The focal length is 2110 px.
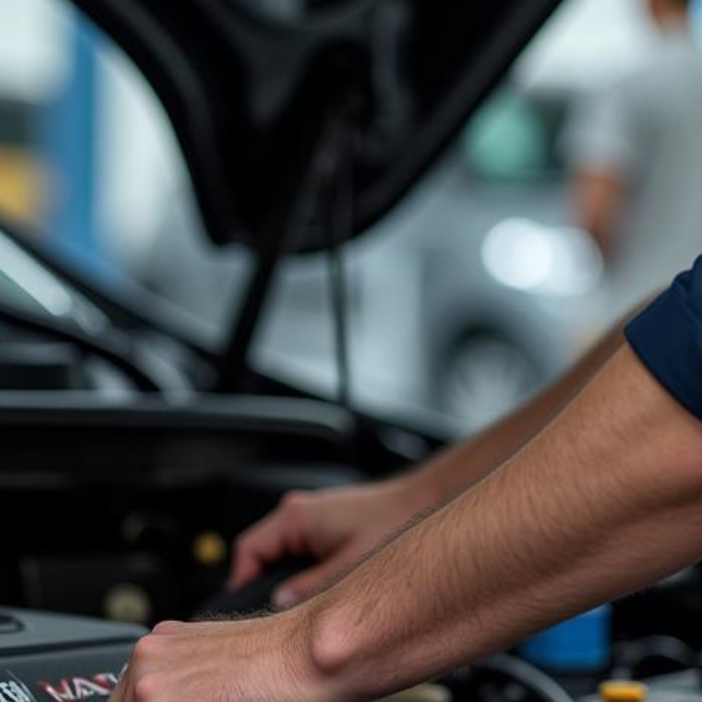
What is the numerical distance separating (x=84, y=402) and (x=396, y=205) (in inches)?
22.8

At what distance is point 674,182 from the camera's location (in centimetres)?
446

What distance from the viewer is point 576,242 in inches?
326

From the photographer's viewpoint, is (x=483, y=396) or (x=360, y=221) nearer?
(x=360, y=221)

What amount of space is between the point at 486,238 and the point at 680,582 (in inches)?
248

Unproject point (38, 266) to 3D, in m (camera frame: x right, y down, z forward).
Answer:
(-0.35, -0.09, 2.35)

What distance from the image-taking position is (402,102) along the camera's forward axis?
86.8 inches

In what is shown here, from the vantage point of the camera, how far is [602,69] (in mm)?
11495

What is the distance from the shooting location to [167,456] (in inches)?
73.8

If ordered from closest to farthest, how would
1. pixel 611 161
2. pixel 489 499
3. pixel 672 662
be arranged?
pixel 489 499 < pixel 672 662 < pixel 611 161

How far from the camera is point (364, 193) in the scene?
7.48ft

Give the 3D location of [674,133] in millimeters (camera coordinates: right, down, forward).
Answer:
(679, -457, 4472)

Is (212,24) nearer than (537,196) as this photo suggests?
Yes

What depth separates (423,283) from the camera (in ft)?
27.5

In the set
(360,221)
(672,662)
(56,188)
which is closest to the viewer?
(672,662)

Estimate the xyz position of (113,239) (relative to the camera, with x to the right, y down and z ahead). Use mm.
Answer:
(-1335, -624, 11876)

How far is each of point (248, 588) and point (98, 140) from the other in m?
8.52

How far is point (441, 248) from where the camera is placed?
833 centimetres

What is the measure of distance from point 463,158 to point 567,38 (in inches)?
157

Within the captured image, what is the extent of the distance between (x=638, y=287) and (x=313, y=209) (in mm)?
2327

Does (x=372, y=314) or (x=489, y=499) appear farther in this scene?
(x=372, y=314)

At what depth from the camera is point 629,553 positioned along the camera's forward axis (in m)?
1.02

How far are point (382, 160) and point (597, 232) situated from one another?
2382mm
